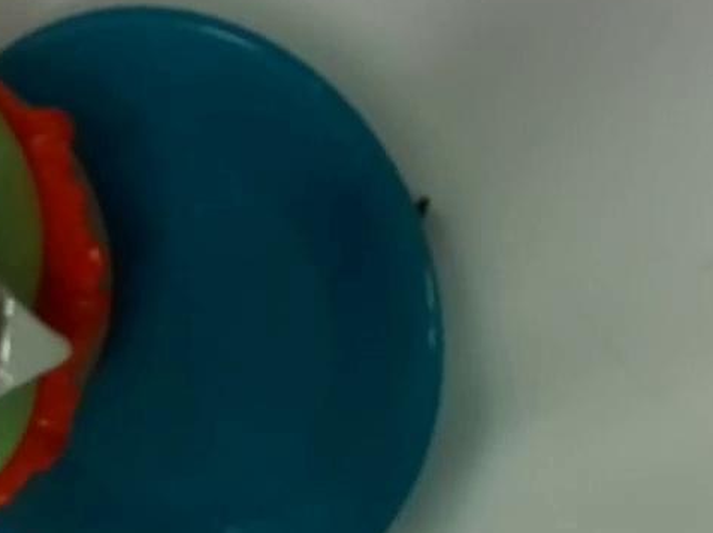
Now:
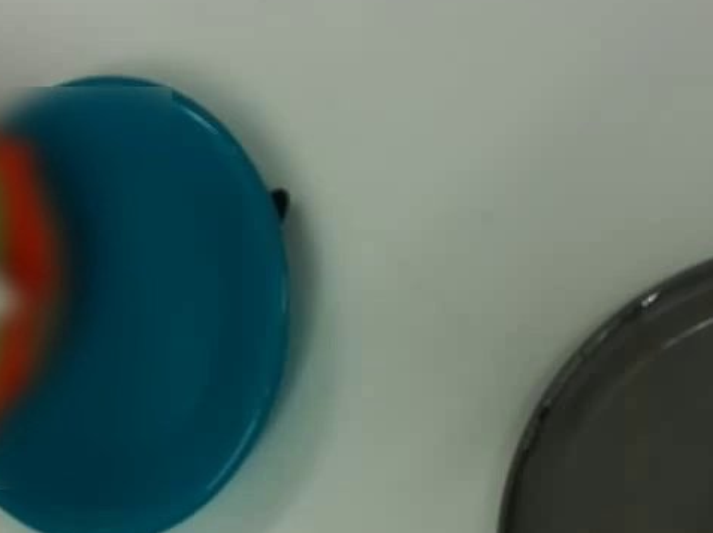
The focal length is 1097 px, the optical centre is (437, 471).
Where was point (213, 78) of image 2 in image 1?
[309, 14]
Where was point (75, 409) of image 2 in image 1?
[112, 446]
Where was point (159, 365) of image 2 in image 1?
[232, 404]
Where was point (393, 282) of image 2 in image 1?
[558, 328]
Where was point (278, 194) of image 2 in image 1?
[420, 201]
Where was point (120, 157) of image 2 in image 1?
[180, 123]
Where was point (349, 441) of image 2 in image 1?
[484, 517]
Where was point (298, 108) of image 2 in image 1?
[435, 75]
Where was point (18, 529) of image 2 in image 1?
out of view
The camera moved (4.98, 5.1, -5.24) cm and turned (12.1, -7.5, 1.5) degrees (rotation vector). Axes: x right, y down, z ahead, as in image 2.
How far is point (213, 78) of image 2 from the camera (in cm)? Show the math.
In image 1: (309, 14)
Lens distortion: small
With the camera's turn undone = (309, 14) rotated by (-12.1, 7.5, -1.5) degrees = (449, 271)
Disparity in x = 449 − 213 = 236 px
Pixels from centre = 449 − 437 = 12 px
Depth = (focal length × move right − pixels from centre × move ahead) / disparity = (1097 × 4.98 − 12 × (-5.24)) / 236 = (5463.06 − (-62.88)) / 236 = 5525.94 / 236 = 23.4 cm
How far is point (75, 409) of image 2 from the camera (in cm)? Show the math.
In image 1: (112, 446)
Lens distortion: small
With the camera's turn undone = (112, 446) rotated by (-12.1, 7.5, -1.5) degrees = (262, 684)
Disparity in y = 684 − 409 = 275 px
Pixels from centre = 684 − 471 = 213 px
Depth = (focal length × move down − pixels from centre × move ahead) / disparity = (1097 × 5.1 − 213 × (-5.24)) / 275 = (5594.7 − (-1116.12)) / 275 = 6710.82 / 275 = 24.4 cm
